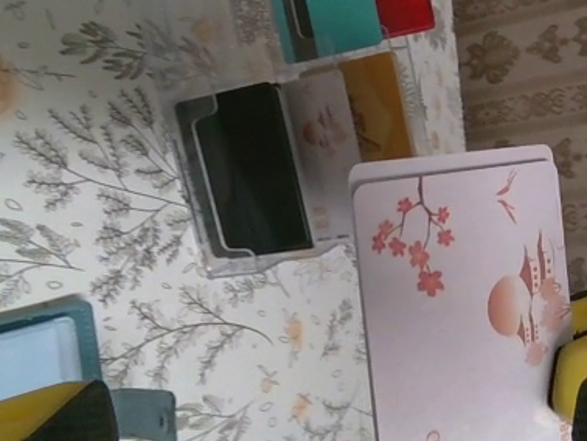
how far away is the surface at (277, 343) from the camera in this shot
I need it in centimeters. Maybe 37.6 centimeters.
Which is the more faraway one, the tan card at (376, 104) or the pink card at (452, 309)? Farther: the tan card
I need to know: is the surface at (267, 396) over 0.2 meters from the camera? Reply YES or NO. YES.
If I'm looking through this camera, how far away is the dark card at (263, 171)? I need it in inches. Maybe 12.2 inches.
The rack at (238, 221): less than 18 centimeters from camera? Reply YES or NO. NO.
